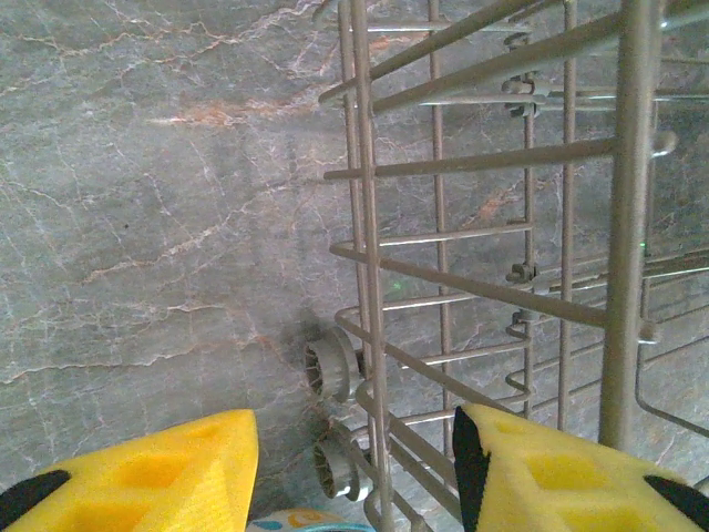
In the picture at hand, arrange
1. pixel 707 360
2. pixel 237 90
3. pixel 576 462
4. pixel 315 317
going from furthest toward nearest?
pixel 707 360 > pixel 315 317 > pixel 237 90 > pixel 576 462

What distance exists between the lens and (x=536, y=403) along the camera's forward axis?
11.93 inches

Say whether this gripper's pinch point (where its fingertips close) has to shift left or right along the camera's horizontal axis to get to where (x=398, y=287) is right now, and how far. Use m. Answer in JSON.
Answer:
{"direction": "right", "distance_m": 0.026}

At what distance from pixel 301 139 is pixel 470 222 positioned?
0.368 feet

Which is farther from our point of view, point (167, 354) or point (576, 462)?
point (167, 354)

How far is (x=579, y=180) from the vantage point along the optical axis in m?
0.295

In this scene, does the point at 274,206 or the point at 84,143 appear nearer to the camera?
the point at 84,143

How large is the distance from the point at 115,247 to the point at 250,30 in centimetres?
11.0

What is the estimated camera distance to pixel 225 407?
0.676 feet

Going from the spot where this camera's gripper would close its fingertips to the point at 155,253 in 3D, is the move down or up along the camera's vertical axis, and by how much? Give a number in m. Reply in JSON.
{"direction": "up", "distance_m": 0.041}

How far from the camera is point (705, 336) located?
0.397 m

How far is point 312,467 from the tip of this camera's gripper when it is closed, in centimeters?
15.6

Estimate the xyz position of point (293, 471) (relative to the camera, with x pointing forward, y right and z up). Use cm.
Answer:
(22.6, -2.9, -10.7)

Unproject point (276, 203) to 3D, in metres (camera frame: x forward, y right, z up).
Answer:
(0.204, -0.034, 0.030)

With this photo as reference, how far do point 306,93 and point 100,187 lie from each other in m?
0.099

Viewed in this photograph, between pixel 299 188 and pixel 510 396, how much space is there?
7.85 inches

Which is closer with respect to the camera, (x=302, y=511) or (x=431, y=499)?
(x=302, y=511)

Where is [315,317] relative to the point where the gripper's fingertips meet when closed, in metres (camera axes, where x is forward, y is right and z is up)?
(0.127, -0.018, 0.009)

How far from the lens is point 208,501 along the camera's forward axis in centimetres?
6.6

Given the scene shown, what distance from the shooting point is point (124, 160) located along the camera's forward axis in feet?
0.572

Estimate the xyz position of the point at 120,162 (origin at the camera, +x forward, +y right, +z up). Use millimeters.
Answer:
(174, -92, 42)

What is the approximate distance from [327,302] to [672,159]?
1.010ft

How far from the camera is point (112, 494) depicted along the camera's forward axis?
0.060 m

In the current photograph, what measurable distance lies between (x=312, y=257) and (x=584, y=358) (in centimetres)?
23.1

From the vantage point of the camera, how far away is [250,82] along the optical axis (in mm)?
192

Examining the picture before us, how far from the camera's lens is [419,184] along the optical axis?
238 millimetres

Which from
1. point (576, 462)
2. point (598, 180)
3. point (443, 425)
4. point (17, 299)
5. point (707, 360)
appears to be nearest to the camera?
point (576, 462)
